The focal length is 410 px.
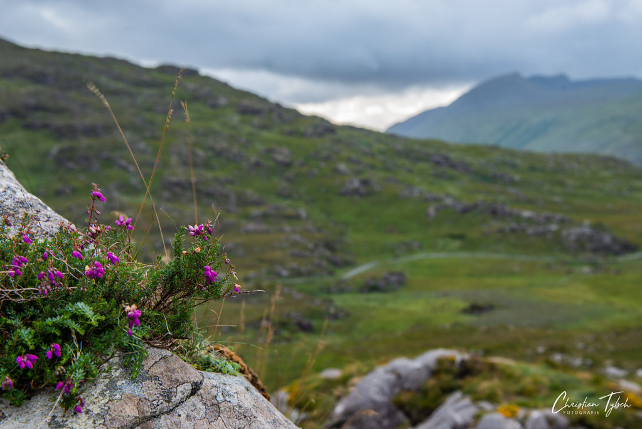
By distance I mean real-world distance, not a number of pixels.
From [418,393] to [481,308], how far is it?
62680mm

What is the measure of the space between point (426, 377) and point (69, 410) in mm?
16607

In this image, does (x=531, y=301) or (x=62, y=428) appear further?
(x=531, y=301)

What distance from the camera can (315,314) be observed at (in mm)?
79562

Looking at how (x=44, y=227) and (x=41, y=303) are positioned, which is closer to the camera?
(x=41, y=303)

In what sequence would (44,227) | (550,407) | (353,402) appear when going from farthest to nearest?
(353,402) > (550,407) > (44,227)

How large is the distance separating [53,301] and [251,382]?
2659 mm

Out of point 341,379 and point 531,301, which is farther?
point 531,301

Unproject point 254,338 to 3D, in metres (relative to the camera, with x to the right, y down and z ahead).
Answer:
(-8.71, 16.19, 54.34)

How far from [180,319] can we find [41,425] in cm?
117

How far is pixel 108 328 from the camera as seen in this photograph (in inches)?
130

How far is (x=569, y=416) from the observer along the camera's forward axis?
11828 mm

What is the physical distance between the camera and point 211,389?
3.63 m

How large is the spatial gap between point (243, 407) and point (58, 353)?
1558 mm

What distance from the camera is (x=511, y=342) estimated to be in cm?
4594

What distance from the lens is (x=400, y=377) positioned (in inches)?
693

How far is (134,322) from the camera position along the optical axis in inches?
118

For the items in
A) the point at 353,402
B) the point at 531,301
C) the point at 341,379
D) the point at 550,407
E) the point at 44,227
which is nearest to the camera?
the point at 44,227

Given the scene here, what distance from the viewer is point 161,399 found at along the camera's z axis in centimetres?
331

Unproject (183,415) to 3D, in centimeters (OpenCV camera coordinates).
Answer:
(-111, 162, 334)

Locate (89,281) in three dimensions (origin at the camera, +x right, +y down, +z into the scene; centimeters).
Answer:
(-180, 52, 323)

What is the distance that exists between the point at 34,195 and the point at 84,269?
181cm

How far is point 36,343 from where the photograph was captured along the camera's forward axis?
300 cm
